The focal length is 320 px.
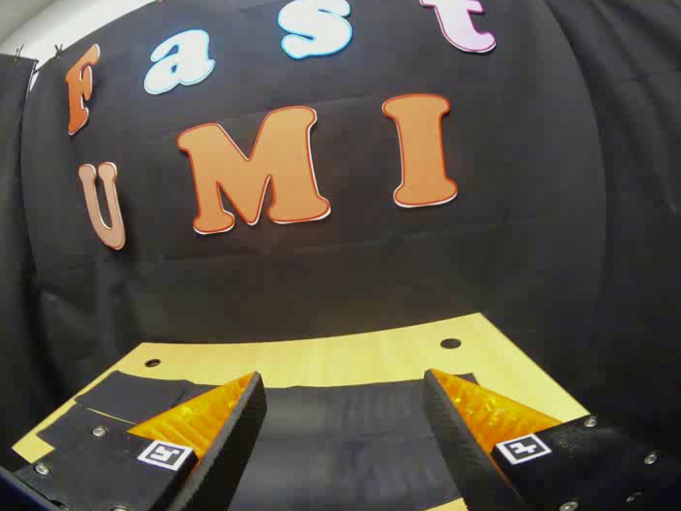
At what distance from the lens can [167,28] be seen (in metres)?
0.57

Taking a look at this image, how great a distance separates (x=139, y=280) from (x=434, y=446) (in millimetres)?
904

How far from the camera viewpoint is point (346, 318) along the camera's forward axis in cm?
84.8

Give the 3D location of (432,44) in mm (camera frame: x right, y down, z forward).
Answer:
(236, -596, 586)

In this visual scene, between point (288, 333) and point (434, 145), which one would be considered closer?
point (434, 145)

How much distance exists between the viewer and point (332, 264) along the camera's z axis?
789 millimetres

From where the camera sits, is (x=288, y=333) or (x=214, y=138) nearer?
(x=214, y=138)

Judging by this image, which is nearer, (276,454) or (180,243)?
(276,454)

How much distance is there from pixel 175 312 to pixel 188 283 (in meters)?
0.14

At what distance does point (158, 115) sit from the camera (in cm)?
65.4

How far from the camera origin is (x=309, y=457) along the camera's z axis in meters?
0.39

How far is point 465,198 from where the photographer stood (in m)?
0.73

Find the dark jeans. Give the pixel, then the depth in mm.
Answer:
[333, 455], 393 mm

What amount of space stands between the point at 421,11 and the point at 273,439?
1.14 metres

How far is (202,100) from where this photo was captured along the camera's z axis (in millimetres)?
643

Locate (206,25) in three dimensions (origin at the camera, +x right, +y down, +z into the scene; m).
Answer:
(-0.371, -0.711, 0.569)

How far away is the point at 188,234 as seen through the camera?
0.76 metres

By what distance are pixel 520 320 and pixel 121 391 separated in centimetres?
114.6
